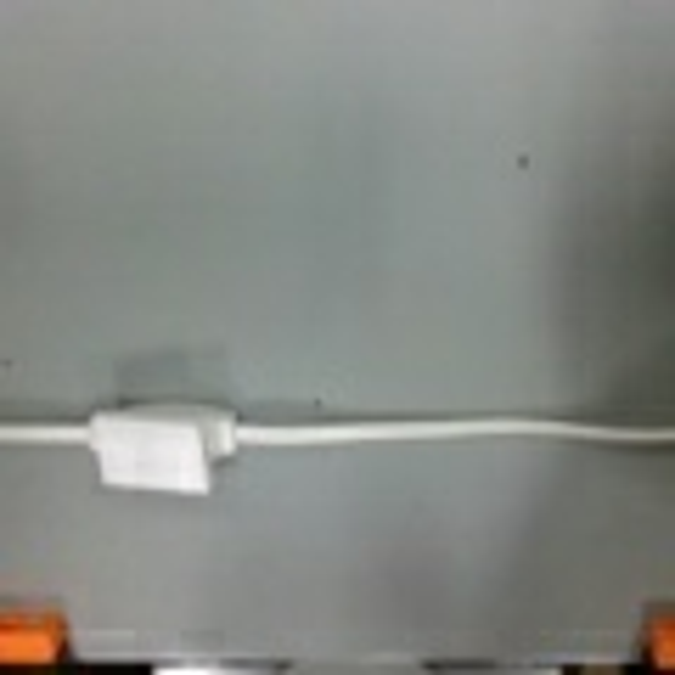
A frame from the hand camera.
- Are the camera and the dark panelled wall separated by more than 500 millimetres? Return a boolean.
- I don't see any dark panelled wall in this image.
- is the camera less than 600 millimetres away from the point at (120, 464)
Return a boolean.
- True
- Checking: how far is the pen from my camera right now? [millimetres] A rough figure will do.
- This photo doesn't show any pen.
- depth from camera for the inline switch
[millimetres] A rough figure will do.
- I'd estimate 326 millimetres.
